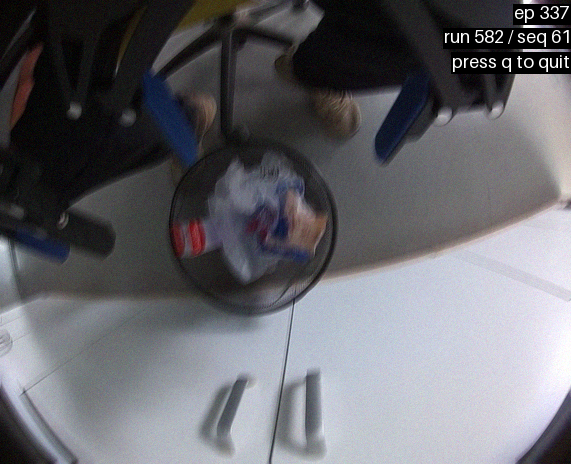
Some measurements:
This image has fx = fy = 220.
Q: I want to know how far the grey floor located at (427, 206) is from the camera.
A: 49.9 centimeters
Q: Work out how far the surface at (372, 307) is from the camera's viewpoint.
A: 27.9 centimeters
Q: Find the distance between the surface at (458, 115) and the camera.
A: 46.3 centimeters
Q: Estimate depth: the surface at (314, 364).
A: 18.5 centimeters
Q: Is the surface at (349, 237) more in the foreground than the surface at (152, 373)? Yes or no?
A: No
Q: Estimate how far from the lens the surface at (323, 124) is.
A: 50.4 centimeters
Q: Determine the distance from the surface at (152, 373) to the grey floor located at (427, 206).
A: 66.0 centimeters
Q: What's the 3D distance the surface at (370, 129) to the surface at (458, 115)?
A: 33.7 centimeters
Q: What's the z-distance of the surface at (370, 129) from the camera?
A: 49.8 centimeters
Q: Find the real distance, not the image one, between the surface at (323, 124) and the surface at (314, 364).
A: 50.8 centimeters
